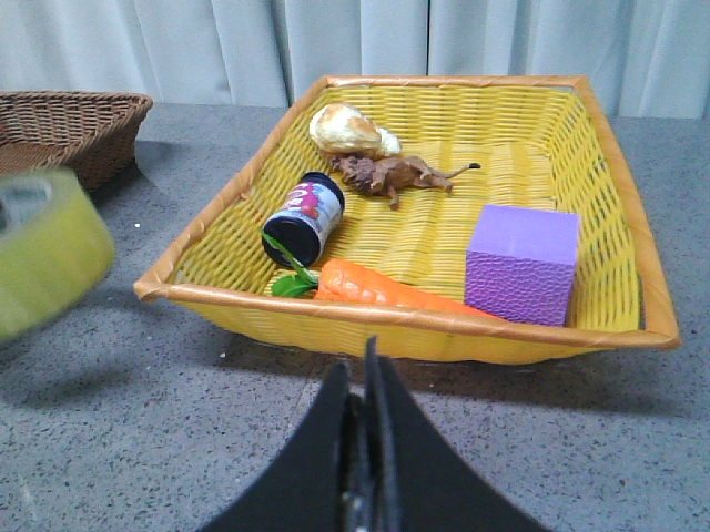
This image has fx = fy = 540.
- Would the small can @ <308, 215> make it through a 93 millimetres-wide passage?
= Yes.
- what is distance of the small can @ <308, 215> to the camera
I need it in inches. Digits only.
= 16
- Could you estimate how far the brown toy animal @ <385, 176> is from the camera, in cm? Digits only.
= 49
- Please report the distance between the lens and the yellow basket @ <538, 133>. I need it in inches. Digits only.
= 23
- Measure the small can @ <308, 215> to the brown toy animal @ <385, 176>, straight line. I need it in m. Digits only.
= 0.12
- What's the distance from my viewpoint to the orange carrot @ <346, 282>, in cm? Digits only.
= 34
